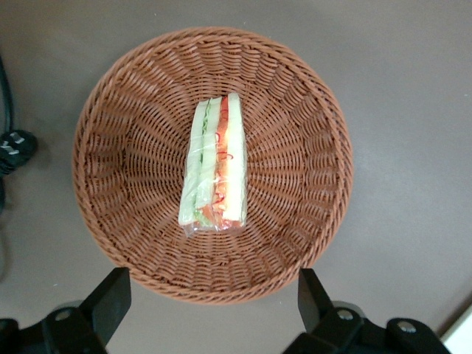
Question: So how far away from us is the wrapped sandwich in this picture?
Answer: 23.1 cm.

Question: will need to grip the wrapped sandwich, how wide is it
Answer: 5.1 cm.

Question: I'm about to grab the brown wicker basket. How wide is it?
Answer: 28.8 cm.

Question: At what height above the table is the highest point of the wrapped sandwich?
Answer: 13.3 cm.

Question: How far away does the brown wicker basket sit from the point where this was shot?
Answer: 33.2 cm.

